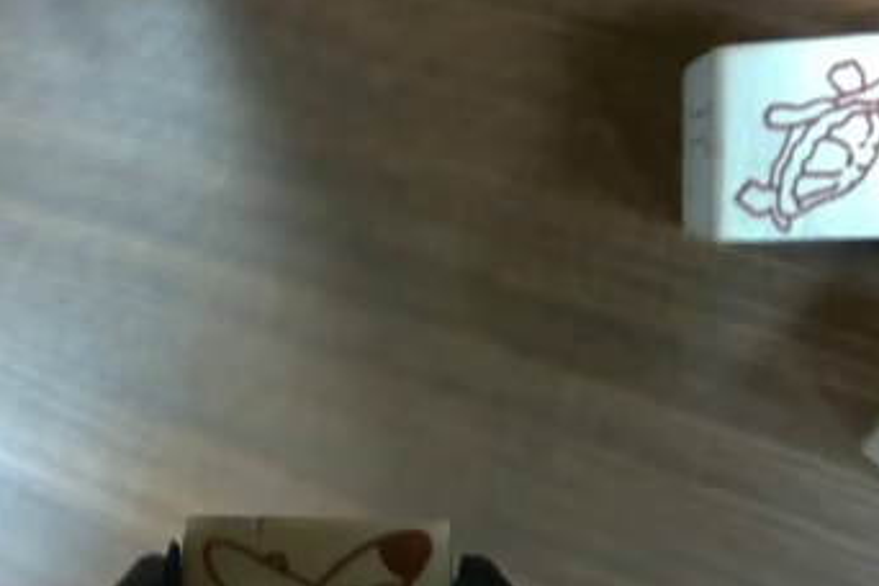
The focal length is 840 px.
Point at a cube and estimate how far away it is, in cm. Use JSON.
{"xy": [808, 109], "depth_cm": 12.4}
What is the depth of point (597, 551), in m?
0.171
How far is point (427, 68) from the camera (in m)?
0.165
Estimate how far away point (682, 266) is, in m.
0.159
